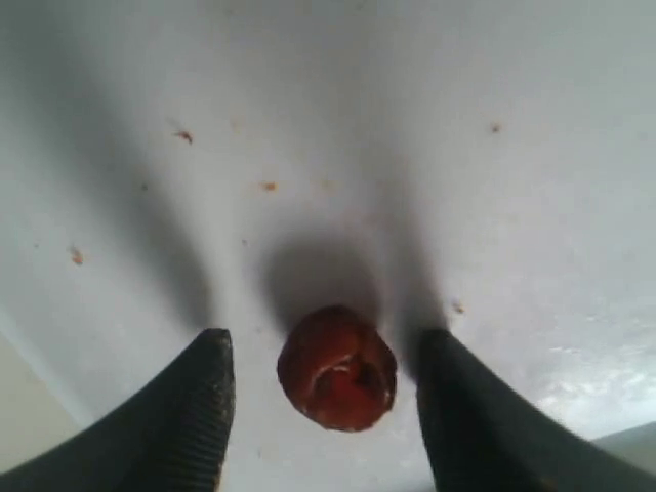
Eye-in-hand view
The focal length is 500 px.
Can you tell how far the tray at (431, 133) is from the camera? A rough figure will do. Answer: about 0.10 meters
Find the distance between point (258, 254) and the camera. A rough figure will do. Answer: about 0.11 meters
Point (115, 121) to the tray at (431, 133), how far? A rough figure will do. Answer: about 0.06 meters
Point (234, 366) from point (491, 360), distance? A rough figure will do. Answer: about 0.06 meters
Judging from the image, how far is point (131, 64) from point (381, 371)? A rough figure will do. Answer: about 0.08 meters
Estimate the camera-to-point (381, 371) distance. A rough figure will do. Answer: about 0.10 meters
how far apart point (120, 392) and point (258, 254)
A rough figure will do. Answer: about 0.06 meters
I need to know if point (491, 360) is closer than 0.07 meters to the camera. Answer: no
